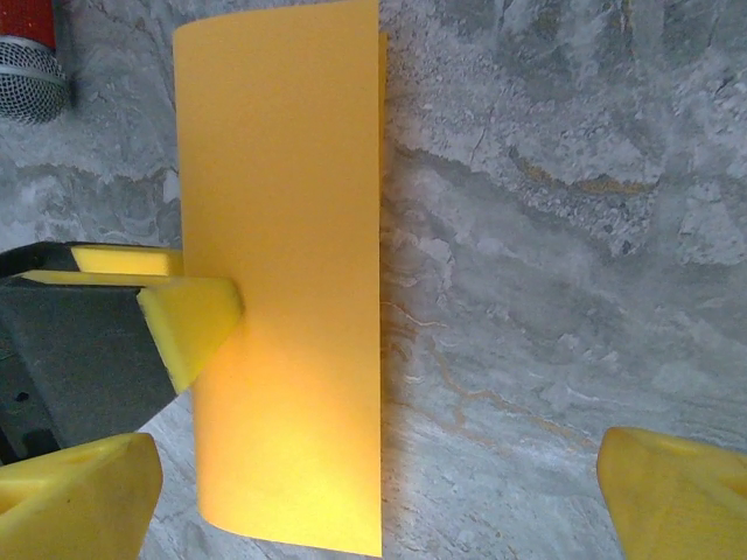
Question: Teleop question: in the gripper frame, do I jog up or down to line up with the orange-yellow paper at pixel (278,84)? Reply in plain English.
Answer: The gripper should go up.

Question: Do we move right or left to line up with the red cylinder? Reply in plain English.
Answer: My answer: left.

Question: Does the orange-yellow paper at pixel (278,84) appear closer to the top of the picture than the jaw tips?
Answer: Yes.

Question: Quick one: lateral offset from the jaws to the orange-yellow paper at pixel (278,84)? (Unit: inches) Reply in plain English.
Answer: 1.3 in left, more or less.

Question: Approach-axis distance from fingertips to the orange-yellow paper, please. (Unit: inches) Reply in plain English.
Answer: That'd be 3.9 in.

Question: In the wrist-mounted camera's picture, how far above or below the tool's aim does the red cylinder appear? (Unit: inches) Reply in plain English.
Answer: Around 3.8 in up, I think.

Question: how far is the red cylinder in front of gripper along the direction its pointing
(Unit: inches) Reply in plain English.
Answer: Roughly 10.0 in.

